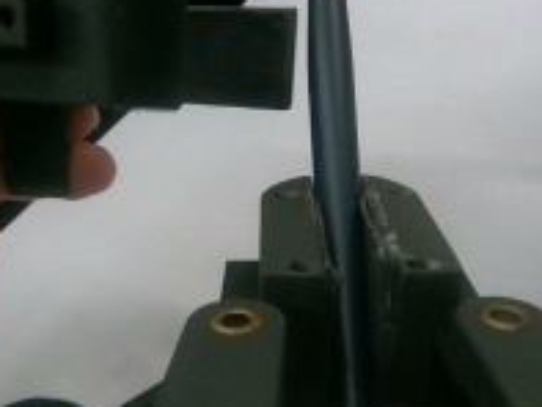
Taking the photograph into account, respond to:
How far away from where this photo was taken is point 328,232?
102 millimetres

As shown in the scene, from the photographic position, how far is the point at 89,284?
1.070ft

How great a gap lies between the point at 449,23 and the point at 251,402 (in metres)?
0.32

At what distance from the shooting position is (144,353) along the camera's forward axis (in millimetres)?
256

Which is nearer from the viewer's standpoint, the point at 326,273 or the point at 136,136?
the point at 326,273

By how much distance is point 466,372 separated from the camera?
6.9 centimetres

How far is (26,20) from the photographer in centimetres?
9.1

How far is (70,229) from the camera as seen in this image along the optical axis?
39.2cm

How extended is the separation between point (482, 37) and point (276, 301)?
0.27 meters

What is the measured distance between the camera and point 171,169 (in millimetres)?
382

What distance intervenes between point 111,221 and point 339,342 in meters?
0.30

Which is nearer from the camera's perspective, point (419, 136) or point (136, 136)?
point (419, 136)

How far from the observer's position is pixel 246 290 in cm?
9.1

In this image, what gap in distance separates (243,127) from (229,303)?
301 mm

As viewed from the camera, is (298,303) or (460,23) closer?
(298,303)

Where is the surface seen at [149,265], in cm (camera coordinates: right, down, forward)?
(-6.2, 3.2, 30.9)

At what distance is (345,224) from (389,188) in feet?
0.04

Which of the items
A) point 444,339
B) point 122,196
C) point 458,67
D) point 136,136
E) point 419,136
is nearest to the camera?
point 444,339

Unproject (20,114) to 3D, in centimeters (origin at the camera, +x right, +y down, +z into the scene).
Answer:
(-6.8, -2.4, 16.8)

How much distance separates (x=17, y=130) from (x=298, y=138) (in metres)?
0.18

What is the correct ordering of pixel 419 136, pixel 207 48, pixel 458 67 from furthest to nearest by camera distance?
pixel 458 67, pixel 419 136, pixel 207 48

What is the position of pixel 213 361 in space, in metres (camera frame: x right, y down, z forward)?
(-0.006, 0.018, 0.067)

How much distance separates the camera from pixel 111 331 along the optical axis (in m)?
0.28
